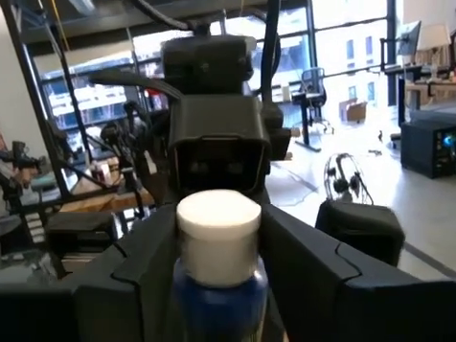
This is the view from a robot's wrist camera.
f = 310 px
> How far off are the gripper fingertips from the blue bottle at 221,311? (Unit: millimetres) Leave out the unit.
30
